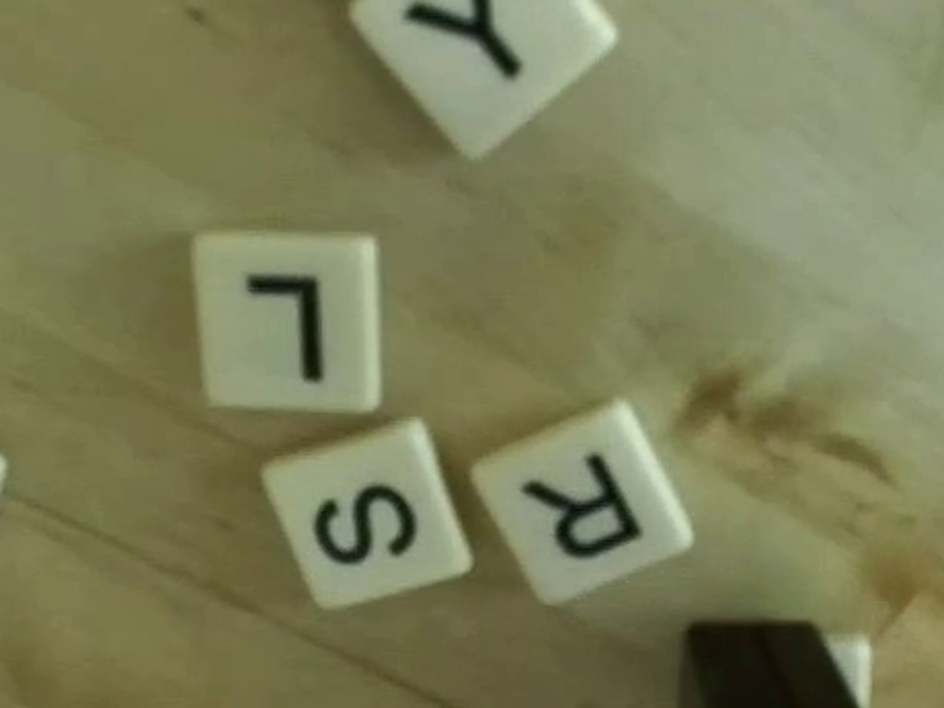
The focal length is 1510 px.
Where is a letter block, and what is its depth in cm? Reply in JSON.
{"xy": [575, 489], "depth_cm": 16.2}
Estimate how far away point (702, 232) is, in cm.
15.2
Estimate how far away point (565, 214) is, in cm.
15.3
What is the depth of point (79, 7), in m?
0.148
